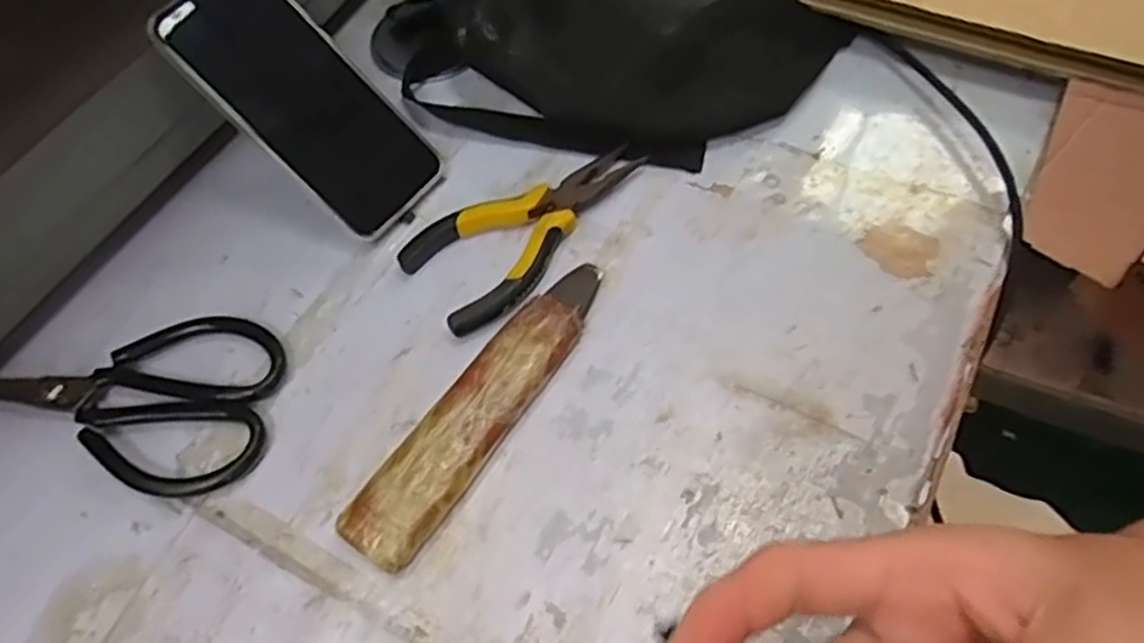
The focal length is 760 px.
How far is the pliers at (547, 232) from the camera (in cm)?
44.3
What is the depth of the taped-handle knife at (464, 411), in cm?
39.1
